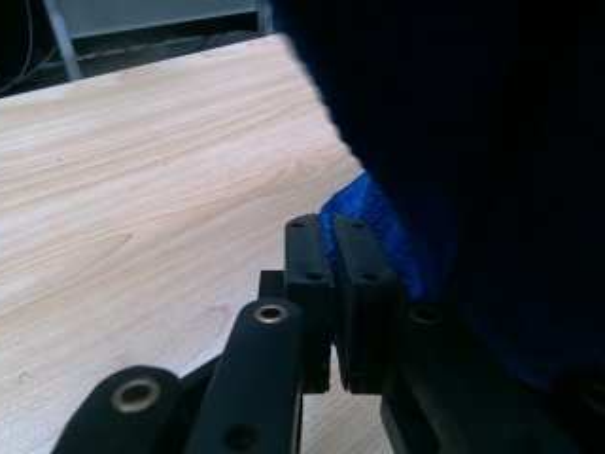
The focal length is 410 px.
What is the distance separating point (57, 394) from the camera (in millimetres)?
142

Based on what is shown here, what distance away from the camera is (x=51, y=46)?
4.974 feet

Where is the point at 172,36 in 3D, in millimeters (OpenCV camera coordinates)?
(-590, -864, 1834)

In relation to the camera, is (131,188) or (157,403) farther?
(131,188)

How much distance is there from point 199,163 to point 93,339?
0.118 m

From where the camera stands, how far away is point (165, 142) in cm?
25.2

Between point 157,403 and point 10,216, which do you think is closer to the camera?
point 157,403

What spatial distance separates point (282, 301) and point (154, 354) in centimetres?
10.5

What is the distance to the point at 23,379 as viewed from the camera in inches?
5.67

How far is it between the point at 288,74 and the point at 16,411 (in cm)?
28.0

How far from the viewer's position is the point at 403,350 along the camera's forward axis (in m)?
0.067

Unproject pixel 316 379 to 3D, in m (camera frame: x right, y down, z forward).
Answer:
(0.003, 0.030, 0.082)

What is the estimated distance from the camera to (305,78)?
0.324m

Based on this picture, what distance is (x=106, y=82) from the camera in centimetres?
30.1

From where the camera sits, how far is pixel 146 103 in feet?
0.930

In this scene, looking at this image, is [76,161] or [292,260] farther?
[76,161]

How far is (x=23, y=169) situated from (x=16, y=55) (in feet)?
5.476

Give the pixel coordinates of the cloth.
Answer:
[375, 214]
